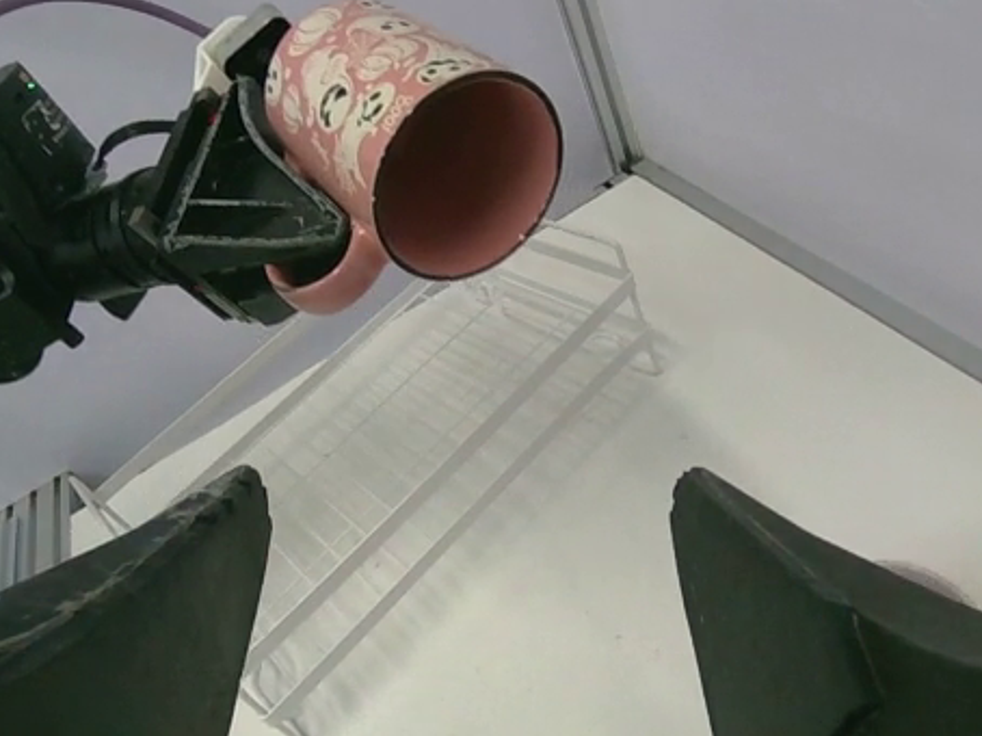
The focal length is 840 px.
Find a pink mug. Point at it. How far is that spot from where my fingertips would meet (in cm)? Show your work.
Where the fingertips would meet: pixel (471, 482), depth ~ 14.9 cm
Pink mug: pixel (429, 139), depth ~ 38.0 cm
Forward = object depth - fingertip depth = 38.0 - 14.9 = 23.1 cm
Right of the fingertips ~ -2.1 cm
Down from the fingertips ~ -12.7 cm
Straight-line distance = sqrt(forward**2 + right**2 + down**2) = sqrt(23.1**2 + (-2.1)**2 + (-12.7)**2) = 26.4 cm
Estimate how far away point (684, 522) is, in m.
0.142
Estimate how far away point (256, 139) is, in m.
0.371
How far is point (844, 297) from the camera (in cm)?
68.4
